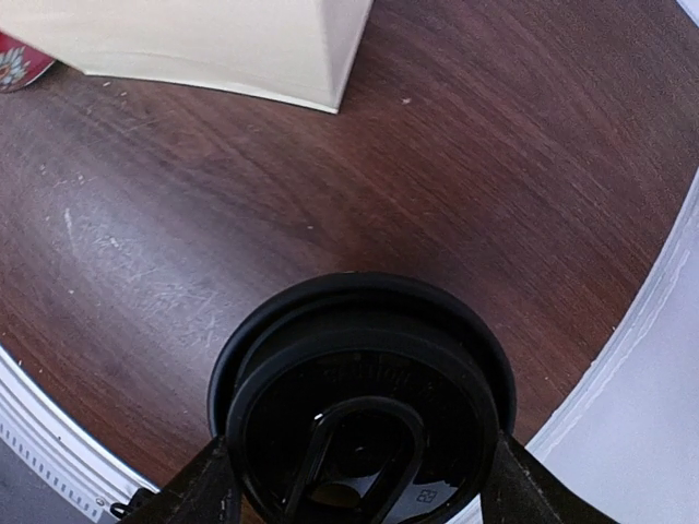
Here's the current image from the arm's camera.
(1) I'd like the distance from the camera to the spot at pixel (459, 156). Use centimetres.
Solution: 24 centimetres
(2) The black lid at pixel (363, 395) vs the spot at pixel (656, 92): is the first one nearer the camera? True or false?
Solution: true
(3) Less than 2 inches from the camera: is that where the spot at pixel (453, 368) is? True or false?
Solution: false
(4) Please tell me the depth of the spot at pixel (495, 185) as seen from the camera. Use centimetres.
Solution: 24 centimetres
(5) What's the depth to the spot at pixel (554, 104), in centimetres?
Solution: 23 centimetres
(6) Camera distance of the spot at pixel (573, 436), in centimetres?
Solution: 25 centimetres
